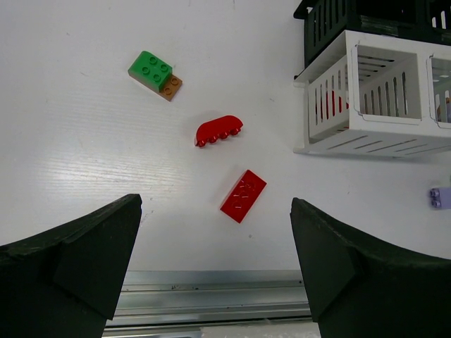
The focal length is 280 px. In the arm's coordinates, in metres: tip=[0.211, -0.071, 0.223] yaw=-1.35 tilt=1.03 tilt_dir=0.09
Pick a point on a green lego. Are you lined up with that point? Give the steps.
Green lego: at (149, 70)
Going straight down, the gripper lands at: (186, 206)
Error right in the image ≈ -0.051 m
Error up in the image ≈ 0.164 m
Image right, in the arm's axes = (cos(yaw), sin(yaw)) = (cos(-1.35), sin(-1.35)) = (0.219, -0.976)
Image up, in the arm's axes = (-sin(yaw), cos(yaw)) = (0.976, 0.219)
Move = error right × image right + error up × image up = -0.051 × (0.219, -0.976) + 0.164 × (0.976, 0.219) = (0.149, 0.086) m
Goal = tip + move = (0.211, -0.071) + (0.149, 0.086) = (0.360, 0.015) m
Distance to move = √(0.149² + 0.086²) = 0.172 m
Lined up (within 0.02 m)? 0.172 ≥ 0.02, so no
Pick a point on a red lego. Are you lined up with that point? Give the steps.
Red lego: at (249, 186)
Going straight down, the gripper lands at: (186, 206)
Error right in the image ≈ 0.078 m
Error up in the image ≈ 0.025 m
Image right, in the arm's axes = (cos(yaw), sin(yaw)) = (cos(-1.35), sin(-1.35)) = (0.219, -0.976)
Image up, in the arm's axes = (-sin(yaw), cos(yaw)) = (0.976, 0.219)
Move = error right × image right + error up × image up = 0.078 × (0.219, -0.976) + 0.025 × (0.976, 0.219) = (0.041, -0.071) m
Goal = tip + move = (0.211, -0.071) + (0.041, -0.071) = (0.252, -0.142) m
Distance to move = √(0.041² + (-0.071)²) = 0.082 m
Lined up (within 0.02 m)? 0.082 ≥ 0.02, so no
